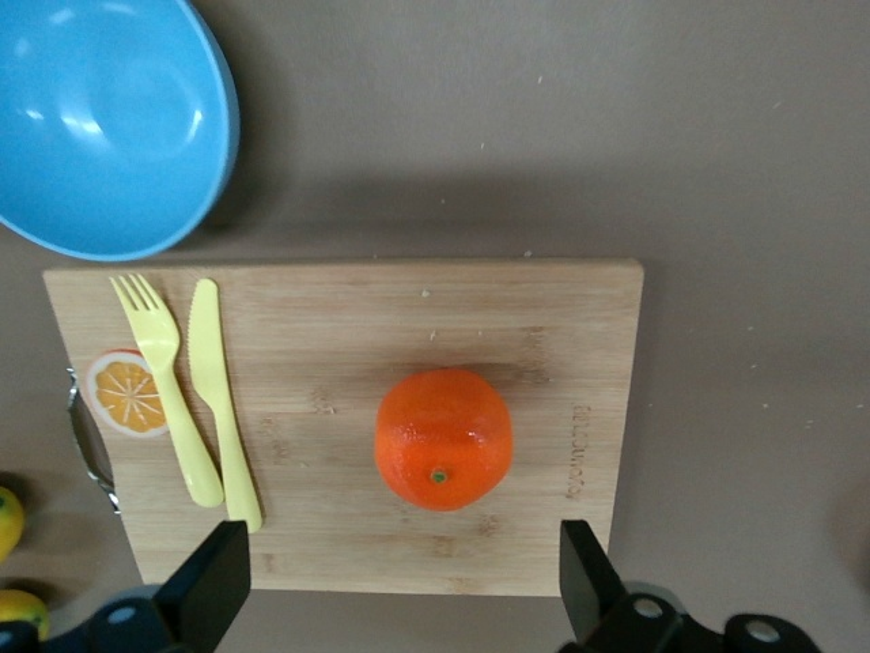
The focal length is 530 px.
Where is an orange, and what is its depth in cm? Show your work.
Location: (445, 440)
Endpoints: (443, 367), (443, 510)
Apparent size = 510 - 367 = 143 px
Physical size ≈ 7.4 cm
Distance from the camera = focal length * physical size / apparent size = 530 * 7.4 / 143 = 27.4 cm
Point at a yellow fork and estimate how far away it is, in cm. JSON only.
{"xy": [163, 380], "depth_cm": 30.2}
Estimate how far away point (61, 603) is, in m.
0.406
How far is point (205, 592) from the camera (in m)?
0.123
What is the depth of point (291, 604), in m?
0.395
